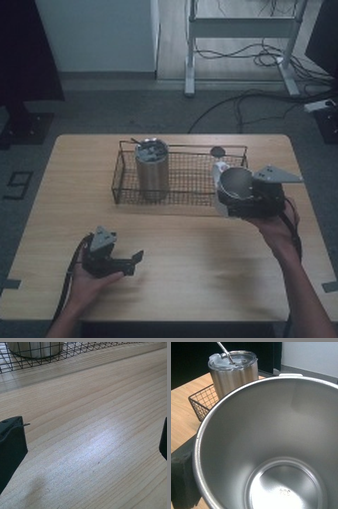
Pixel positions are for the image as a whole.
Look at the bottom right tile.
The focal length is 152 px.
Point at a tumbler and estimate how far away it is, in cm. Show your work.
Position in the image: (232, 371)
Edges: (212, 378), (256, 364)
Apparent size = sqrt((256 - 212)**2 + (378 - 364)**2) = 46 px
Physical size ~ 8.1 cm
Depth = focal length * physical size / apparent size = 152 * 8.1 / 46 = 26.8 cm
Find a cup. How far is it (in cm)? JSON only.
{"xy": [297, 446], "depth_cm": 11.4}
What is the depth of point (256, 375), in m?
0.285
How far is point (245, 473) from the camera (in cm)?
10.3
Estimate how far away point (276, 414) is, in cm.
10.2
